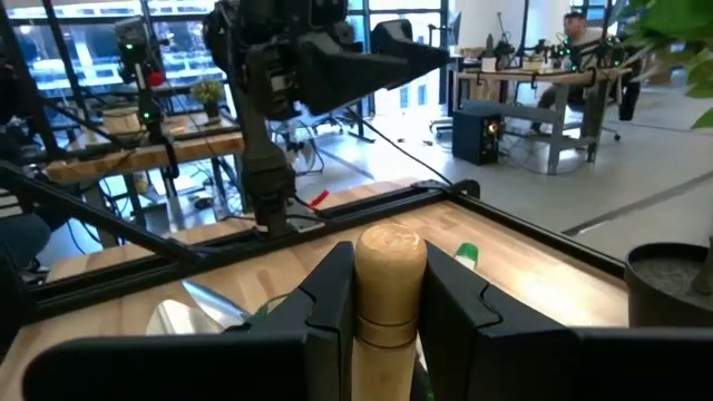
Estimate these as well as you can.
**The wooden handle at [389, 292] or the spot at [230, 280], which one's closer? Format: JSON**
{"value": "wooden handle at [389, 292]"}

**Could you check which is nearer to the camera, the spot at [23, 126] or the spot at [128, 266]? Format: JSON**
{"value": "spot at [128, 266]"}

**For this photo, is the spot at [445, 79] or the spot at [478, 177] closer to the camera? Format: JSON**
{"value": "spot at [478, 177]"}

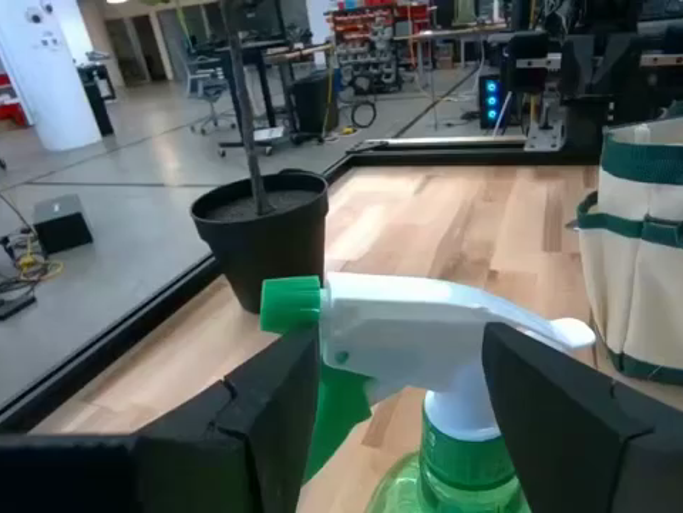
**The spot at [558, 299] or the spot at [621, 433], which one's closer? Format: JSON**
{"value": "spot at [621, 433]"}

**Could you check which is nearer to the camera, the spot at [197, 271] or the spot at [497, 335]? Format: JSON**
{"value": "spot at [497, 335]"}

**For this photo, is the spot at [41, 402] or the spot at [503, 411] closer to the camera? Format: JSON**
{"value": "spot at [503, 411]"}

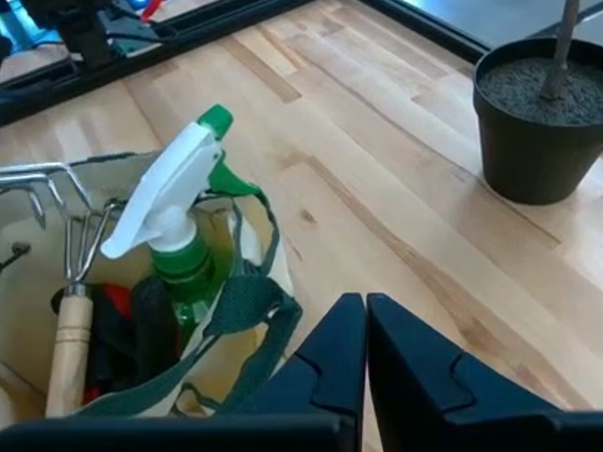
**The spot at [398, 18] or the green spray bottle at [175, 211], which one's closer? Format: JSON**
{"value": "green spray bottle at [175, 211]"}

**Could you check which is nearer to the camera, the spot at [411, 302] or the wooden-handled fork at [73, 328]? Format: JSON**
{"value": "wooden-handled fork at [73, 328]"}

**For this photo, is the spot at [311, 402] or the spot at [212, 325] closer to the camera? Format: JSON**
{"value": "spot at [311, 402]"}

